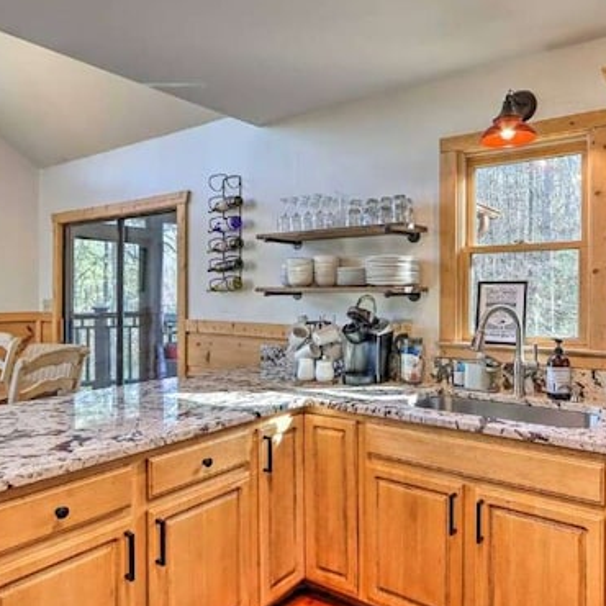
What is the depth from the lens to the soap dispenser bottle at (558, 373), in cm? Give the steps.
Edges: (558, 338), (558, 400)
Real size across the view ≈ 24.9 cm
Size in the image = 400 − 338 = 62 px
Focal length ≈ 570 px
Distance from the camera = focal length × real size / size in the image = 570 × 24.9 / 62 = 228.9 cm
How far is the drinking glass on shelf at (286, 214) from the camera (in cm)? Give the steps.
Edges: (287, 196), (285, 231)
Real size across the view ≈ 19.5 cm
Size in the image = √((287 − 285)² + (231 − 196)²) = 35 px
Distance from the camera = focal length × real size / size in the image = 570 × 19.5 / 35 = 317.6 cm
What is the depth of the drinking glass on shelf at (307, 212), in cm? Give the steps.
Edges: (306, 194), (308, 230)
Real size across the view ≈ 18.7 cm
Size in the image = √((308 − 306)² + (230 − 194)²) = 36 px
Distance from the camera = focal length × real size / size in the image = 570 × 18.7 / 36 = 296.1 cm
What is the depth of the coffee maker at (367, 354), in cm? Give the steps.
Edges: (354, 324), (354, 385)
Real size across the view ≈ 29.2 cm
Size in the image = 385 − 324 = 61 px
Distance from the camera = focal length × real size / size in the image = 570 × 29.2 / 61 = 272.9 cm
